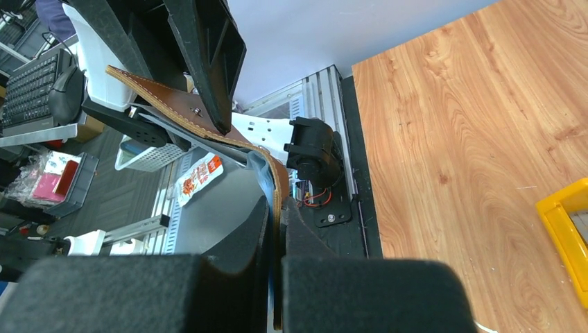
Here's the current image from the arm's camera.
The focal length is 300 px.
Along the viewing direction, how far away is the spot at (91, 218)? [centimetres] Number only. 280.3
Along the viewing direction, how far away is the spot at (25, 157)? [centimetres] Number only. 347.8
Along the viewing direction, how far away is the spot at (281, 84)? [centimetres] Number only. 78.8
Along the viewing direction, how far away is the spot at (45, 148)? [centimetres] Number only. 343.1
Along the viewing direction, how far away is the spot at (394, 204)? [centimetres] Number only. 49.3
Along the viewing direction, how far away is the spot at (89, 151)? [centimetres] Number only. 364.1
